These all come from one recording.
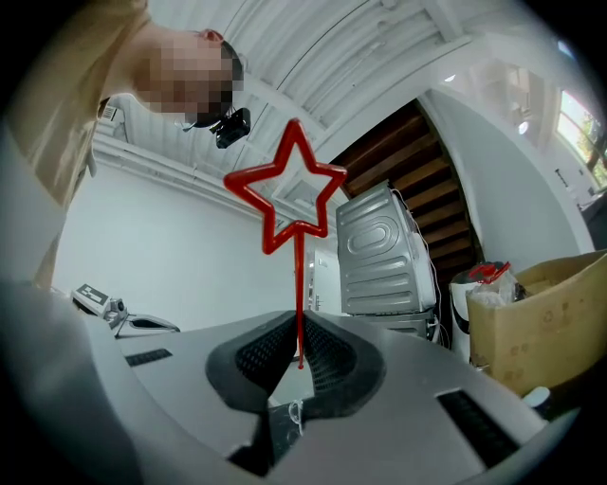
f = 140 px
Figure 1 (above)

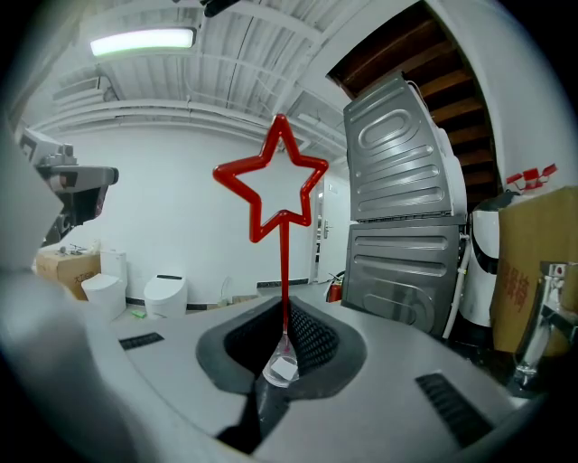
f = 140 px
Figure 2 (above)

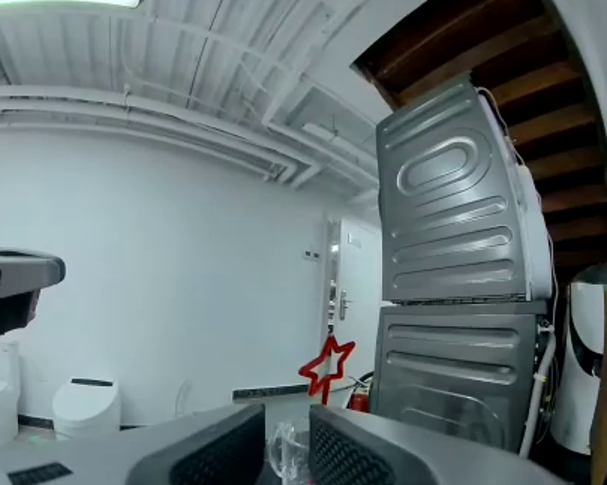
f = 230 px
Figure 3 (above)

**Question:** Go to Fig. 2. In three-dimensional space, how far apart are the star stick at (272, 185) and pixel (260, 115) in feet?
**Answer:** Around 3.7 ft.

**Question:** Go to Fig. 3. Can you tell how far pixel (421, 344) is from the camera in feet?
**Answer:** 2.0 ft, roughly.

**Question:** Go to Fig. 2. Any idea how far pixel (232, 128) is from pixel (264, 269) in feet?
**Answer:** Estimated: 7.1 ft.

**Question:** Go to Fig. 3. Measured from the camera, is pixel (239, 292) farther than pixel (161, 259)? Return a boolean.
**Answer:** True

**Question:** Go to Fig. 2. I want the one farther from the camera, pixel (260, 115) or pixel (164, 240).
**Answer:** pixel (260, 115)

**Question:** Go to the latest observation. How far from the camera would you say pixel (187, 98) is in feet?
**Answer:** Estimated at 5.8 ft.

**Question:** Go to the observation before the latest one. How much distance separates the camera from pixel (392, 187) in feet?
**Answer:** Around 1.7 ft.

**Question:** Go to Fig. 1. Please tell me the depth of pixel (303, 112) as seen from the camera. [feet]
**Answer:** Estimated at 3.6 ft.

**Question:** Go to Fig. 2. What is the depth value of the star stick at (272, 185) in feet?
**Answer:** It's 6.8 ft away.

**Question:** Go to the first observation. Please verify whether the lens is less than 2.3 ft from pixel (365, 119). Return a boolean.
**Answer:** False

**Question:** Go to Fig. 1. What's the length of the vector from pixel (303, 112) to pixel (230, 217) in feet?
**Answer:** Just about 5.7 ft.

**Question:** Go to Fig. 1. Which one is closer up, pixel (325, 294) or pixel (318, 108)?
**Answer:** Pretty sure it's pixel (318, 108).

